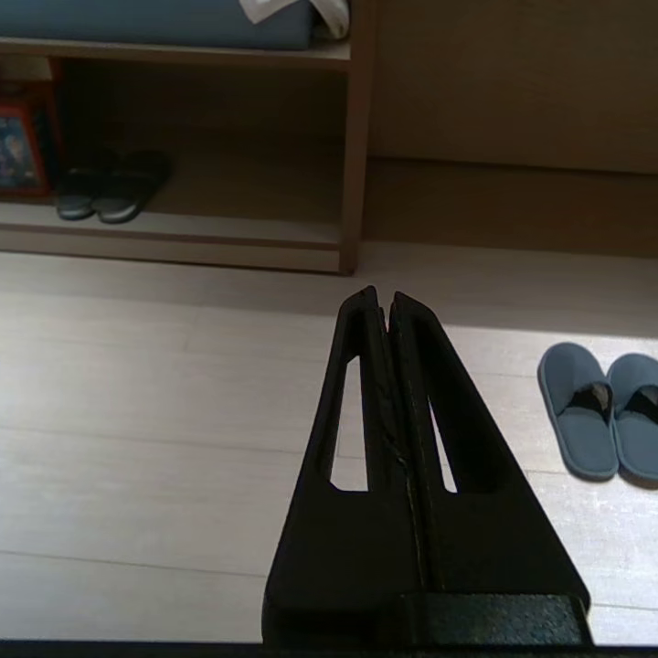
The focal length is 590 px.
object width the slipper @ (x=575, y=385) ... 9.9 centimeters
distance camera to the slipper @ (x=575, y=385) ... 95.4 centimeters
